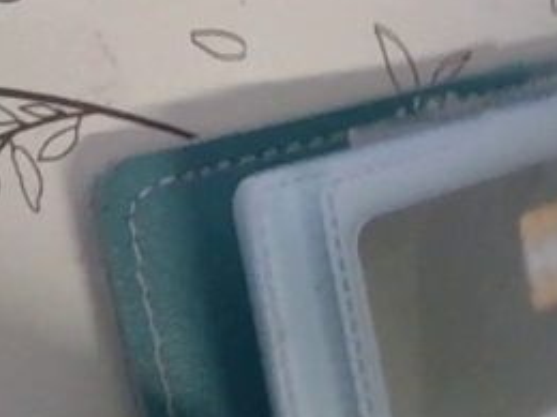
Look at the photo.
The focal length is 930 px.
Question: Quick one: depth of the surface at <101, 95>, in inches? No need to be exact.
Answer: 4 in

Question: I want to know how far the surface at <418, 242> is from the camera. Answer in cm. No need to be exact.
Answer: 10 cm

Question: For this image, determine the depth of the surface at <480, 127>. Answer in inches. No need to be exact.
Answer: 4 in

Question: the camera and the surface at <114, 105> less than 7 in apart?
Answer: yes

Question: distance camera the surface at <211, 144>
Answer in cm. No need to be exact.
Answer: 10 cm

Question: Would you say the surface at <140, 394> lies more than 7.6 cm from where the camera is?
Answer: yes

